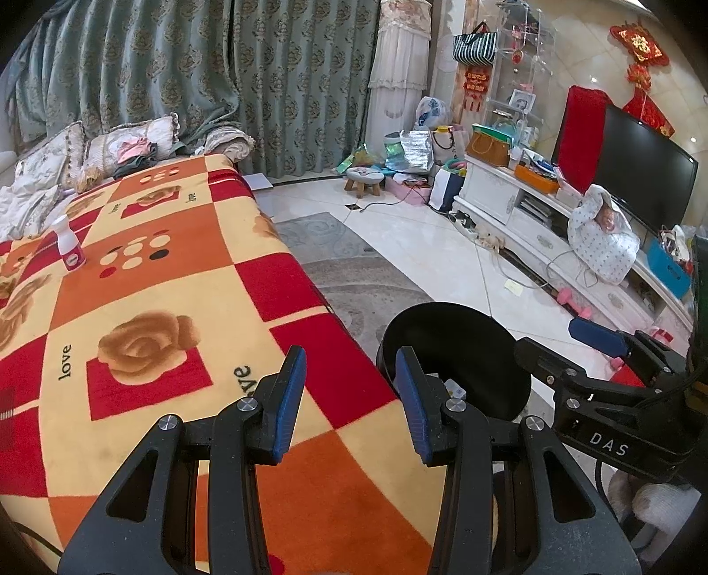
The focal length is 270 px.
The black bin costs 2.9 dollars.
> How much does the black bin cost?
2.9 dollars
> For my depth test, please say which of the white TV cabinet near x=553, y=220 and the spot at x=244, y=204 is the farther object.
the white TV cabinet near x=553, y=220
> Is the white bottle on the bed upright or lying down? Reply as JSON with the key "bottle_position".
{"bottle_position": "upright"}
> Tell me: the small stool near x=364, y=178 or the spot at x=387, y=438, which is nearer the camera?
the spot at x=387, y=438
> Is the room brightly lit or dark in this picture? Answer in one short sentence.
The room is brightly lit.
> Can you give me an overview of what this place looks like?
It is a bedroom with a bed covered in a colourful patterned blanket on the left and long patterned curtains behind it. On the right, a white cabinet with a television and assorted belongings stands against the wall, with red decorations hanging above. Dark gripper fingers reach in from the bottom of the view.
